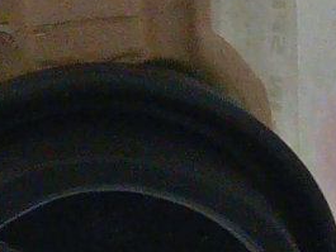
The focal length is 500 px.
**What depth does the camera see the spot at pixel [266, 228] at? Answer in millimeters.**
72 millimeters.

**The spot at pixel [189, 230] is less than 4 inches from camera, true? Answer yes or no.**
Yes.

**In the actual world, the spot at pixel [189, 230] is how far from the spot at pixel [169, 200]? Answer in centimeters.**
0.6 centimeters.

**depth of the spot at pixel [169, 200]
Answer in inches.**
2.8 inches.

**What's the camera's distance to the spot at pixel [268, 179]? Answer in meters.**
0.089 meters.

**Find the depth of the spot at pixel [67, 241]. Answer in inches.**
2.8 inches.

